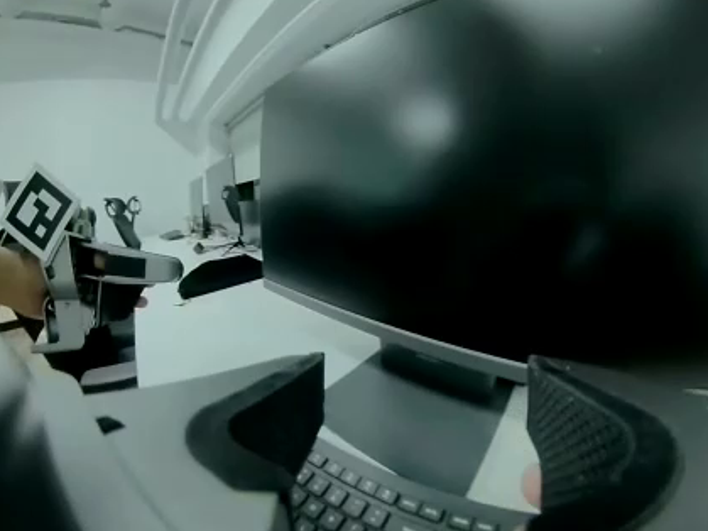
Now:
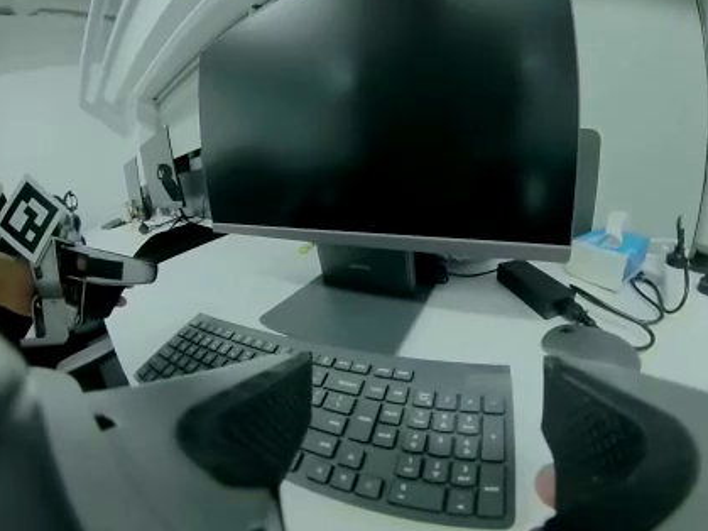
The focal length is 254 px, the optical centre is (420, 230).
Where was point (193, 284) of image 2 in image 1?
[234, 332]
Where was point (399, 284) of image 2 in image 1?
[473, 382]
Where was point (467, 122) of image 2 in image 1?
[622, 227]
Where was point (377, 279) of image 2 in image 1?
[448, 377]
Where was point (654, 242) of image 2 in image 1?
out of view
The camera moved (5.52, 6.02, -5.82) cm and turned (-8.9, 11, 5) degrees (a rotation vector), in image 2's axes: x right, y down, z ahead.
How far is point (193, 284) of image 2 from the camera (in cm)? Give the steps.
Same point in image 1: (234, 332)
Lens distortion: too large to triangulate
Depth by eye ≈ 43.5 cm
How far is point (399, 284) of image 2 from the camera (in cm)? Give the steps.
Same point in image 1: (473, 382)
Lens distortion: too large to triangulate
Depth by eye ≈ 37.2 cm
